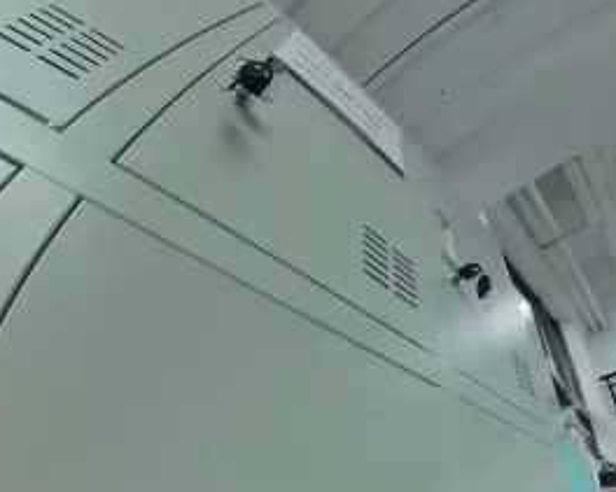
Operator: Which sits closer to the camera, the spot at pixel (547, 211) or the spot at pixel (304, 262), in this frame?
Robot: Looks like the spot at pixel (304, 262).
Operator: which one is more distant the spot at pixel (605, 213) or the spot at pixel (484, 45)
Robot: I think the spot at pixel (605, 213).
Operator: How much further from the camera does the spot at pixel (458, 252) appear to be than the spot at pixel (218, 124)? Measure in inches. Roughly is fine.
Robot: 8 inches farther.
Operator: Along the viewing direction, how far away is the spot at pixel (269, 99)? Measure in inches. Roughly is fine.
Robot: Roughly 13 inches.
